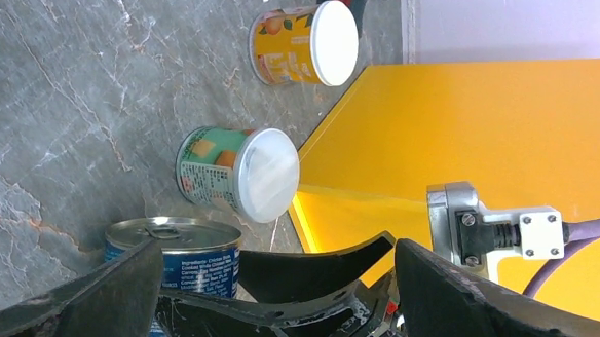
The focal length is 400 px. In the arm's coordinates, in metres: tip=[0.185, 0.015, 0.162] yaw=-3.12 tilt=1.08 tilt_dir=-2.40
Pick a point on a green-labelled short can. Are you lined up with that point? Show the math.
Green-labelled short can: pixel (240, 173)
Going straight down, the gripper lands at: (60, 193)
Gap right in the picture ~ 0.084 m
Gap up in the picture ~ 0.006 m
Picture right, in the arm's axes = (cos(yaw), sin(yaw)) = (cos(-3.12), sin(-3.12)) = (-1.000, -0.022)
Picture up, in the arm's axes = (-sin(yaw), cos(yaw)) = (0.022, -1.000)
Move = gap right * picture right + gap up * picture up = 0.084 * (-1.000, -0.022) + 0.006 * (0.022, -1.000) = (-0.084, -0.008) m
Target = tip + move = (0.185, 0.015) + (-0.084, -0.008) = (0.101, 0.007) m
Length of the move = sqrt((-0.084)**2 + (-0.008)**2) = 0.084 m
Lined up (within 0.02 m)? 0.084 >= 0.02, so no
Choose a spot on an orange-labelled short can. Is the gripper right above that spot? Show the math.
Orange-labelled short can: pixel (302, 44)
Going straight down, the gripper lands at: (60, 193)
Gap right in the picture ~ 0.172 m
Gap up in the picture ~ 0.093 m
Picture right, in the arm's axes = (cos(yaw), sin(yaw)) = (cos(-3.12), sin(-3.12)) = (-1.000, -0.022)
Picture up, in the arm's axes = (-sin(yaw), cos(yaw)) = (0.022, -1.000)
Move = gap right * picture right + gap up * picture up = 0.172 * (-1.000, -0.022) + 0.093 * (0.022, -1.000) = (-0.170, -0.097) m
Target = tip + move = (0.185, 0.015) + (-0.170, -0.097) = (0.015, -0.082) m
Length of the move = sqrt((-0.170)**2 + (-0.097)**2) = 0.196 m
Lined up (within 0.02 m)? 0.196 >= 0.02, so no
